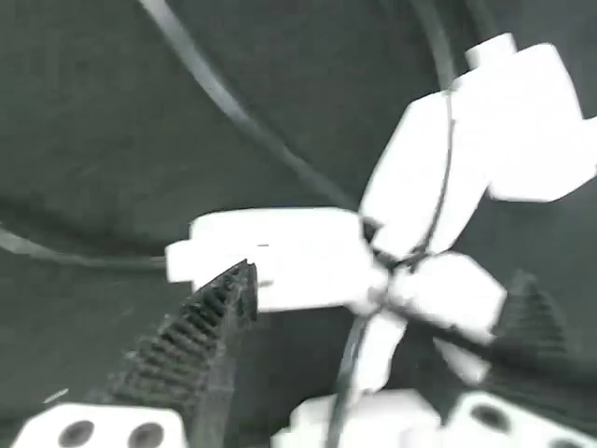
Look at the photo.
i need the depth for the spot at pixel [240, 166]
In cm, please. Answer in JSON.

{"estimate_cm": 13.8}

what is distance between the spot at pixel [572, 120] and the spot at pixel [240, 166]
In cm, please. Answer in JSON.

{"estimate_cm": 11.5}

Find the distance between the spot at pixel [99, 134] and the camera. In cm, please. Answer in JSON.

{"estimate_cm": 12.7}

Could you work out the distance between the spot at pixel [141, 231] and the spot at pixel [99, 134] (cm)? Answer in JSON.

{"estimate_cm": 3.2}

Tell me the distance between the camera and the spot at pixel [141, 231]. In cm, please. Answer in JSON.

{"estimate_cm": 13.4}

